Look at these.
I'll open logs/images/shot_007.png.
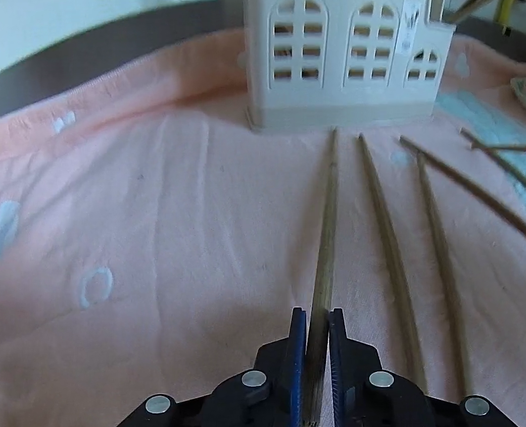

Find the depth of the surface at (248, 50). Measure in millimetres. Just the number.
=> 228
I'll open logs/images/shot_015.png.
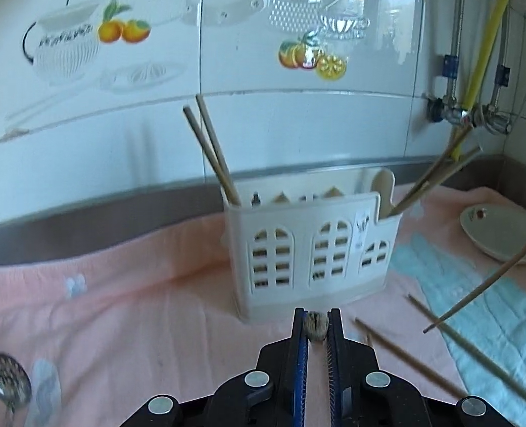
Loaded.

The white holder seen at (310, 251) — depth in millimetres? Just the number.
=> 303
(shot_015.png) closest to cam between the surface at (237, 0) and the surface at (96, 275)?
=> surface at (237, 0)
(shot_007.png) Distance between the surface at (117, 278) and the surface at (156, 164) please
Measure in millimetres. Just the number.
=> 109
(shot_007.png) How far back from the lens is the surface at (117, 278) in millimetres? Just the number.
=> 164
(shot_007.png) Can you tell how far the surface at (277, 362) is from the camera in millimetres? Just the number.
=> 87
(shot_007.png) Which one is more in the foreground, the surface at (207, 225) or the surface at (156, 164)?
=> surface at (207, 225)
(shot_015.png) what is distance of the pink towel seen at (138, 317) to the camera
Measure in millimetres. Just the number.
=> 336
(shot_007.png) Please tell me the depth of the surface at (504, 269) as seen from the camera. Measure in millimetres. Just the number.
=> 145
